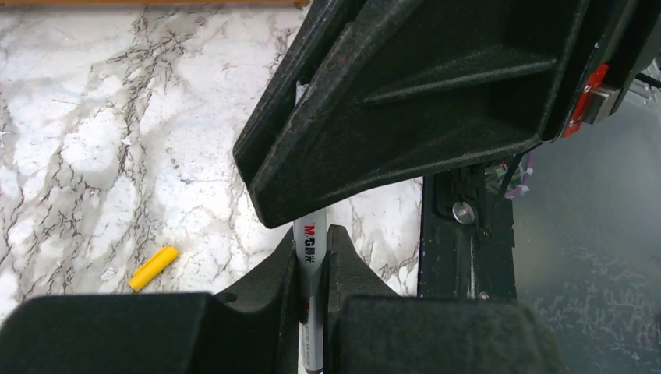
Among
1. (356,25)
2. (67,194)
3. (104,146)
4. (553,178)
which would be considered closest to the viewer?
(356,25)

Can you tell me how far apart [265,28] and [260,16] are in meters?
0.020

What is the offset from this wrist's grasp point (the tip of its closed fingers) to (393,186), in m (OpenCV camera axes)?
(0.076, -0.024, 0.239)

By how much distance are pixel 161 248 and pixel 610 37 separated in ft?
0.989

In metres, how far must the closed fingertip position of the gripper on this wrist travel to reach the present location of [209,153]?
0.224

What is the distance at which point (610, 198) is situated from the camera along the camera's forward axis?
0.507 meters

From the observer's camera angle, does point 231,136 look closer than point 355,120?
No

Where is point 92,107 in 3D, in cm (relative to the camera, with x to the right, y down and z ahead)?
(-22.6, -7.8, 31.3)

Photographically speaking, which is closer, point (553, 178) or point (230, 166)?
point (230, 166)

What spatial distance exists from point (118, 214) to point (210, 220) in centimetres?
7.4

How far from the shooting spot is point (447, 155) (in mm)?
94

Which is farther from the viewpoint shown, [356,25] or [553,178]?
[553,178]

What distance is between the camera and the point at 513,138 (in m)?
0.095

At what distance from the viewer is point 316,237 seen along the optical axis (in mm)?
101

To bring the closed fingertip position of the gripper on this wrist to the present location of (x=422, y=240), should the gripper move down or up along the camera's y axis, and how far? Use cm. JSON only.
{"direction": "down", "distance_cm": 3.6}

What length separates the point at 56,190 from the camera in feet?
0.907

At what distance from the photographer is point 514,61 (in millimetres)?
82

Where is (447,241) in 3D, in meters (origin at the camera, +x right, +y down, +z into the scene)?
(0.128, 0.057, 0.382)

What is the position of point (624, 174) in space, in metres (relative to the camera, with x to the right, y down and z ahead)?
(0.473, -0.027, 0.543)

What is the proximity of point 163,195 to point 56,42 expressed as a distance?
0.192 metres

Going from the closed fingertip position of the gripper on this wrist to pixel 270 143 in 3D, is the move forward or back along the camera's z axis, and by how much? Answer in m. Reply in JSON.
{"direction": "back", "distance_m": 0.065}

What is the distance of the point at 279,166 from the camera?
3.00 inches

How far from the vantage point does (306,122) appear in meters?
0.073

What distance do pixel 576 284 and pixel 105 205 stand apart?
52.2 centimetres

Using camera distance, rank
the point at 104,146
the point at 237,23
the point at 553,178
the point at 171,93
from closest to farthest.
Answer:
the point at 104,146, the point at 171,93, the point at 237,23, the point at 553,178

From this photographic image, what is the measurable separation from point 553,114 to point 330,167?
0.201 ft

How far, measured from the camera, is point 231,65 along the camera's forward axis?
38.4cm
